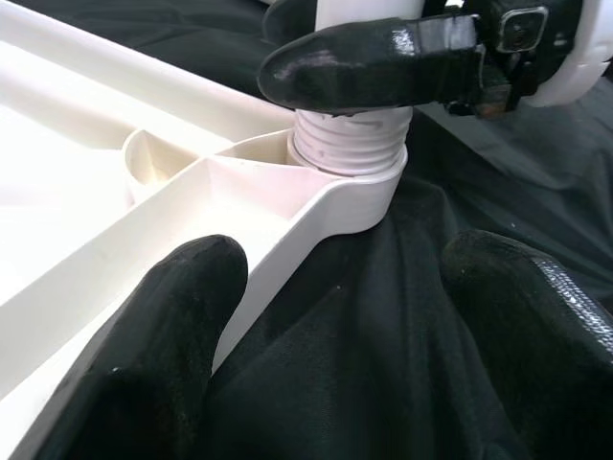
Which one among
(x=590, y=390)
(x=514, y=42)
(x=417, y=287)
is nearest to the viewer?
(x=590, y=390)

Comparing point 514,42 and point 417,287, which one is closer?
point 514,42

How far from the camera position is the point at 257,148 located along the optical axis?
0.520 feet

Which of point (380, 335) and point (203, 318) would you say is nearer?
point (203, 318)

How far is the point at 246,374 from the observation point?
12.0 centimetres

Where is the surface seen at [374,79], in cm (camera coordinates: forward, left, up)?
(10.5, -1.8, 4.1)

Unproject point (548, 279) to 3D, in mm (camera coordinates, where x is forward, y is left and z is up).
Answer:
(67, -41, -9)

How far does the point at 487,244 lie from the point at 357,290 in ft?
0.233

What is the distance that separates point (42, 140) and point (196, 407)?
0.170 metres

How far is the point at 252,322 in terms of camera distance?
5.16 inches

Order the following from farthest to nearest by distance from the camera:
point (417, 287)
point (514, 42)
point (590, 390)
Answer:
point (417, 287)
point (514, 42)
point (590, 390)

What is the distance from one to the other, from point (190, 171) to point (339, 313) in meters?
0.077

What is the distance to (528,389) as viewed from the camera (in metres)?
0.066

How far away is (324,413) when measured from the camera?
4.48 inches

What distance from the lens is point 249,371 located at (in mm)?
121

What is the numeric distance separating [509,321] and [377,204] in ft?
0.303

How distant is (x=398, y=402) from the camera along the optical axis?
11.7 cm

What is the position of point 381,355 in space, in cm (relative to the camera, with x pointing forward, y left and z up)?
(12.7, -2.3, -4.1)

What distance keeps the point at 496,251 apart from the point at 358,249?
0.288ft

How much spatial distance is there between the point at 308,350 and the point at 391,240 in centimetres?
6.3

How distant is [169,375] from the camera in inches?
2.38

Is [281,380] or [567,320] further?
[281,380]

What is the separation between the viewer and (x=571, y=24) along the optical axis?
10.0cm
